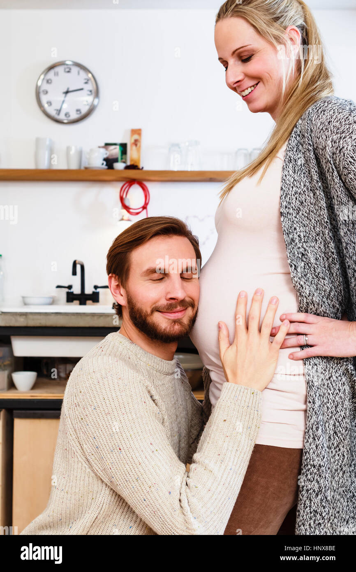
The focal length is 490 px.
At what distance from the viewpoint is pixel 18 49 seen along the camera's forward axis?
265 centimetres

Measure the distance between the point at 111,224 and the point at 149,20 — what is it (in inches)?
44.1

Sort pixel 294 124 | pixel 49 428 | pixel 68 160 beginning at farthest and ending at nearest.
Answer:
pixel 68 160 → pixel 49 428 → pixel 294 124

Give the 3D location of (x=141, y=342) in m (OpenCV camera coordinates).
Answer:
(-0.07, 0.12, 0.98)

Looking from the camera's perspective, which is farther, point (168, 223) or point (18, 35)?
point (18, 35)

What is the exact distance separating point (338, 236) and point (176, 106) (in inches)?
79.8

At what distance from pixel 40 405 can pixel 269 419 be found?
1297mm

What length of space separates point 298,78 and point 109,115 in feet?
6.15

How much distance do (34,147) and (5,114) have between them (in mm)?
241

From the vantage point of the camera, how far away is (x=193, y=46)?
2.64m

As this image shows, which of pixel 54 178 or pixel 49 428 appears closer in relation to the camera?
pixel 49 428

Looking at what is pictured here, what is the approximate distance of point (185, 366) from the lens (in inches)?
74.5

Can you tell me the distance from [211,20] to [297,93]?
203cm

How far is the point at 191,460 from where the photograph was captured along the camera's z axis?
1099mm

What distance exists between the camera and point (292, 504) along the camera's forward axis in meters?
0.84

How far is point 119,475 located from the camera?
77 centimetres

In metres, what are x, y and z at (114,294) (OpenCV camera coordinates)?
(-0.14, 0.02, 1.05)

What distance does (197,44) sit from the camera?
8.66 feet

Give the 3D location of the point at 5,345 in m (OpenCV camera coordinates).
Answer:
(-0.72, 0.25, 2.03)

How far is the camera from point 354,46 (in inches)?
103

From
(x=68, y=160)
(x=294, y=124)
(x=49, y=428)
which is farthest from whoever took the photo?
(x=68, y=160)

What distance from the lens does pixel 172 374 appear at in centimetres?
101

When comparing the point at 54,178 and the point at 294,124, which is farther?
the point at 54,178
